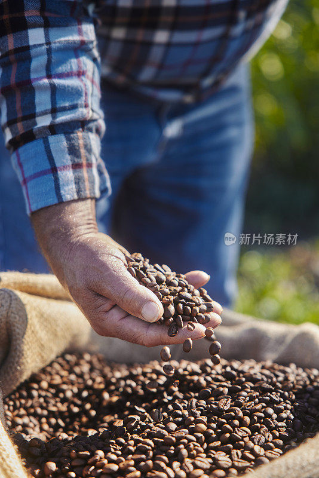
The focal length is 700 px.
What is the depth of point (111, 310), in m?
0.669
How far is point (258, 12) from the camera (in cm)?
94.7
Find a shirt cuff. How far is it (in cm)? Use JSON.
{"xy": [60, 169], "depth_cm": 70.9}
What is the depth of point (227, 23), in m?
0.923
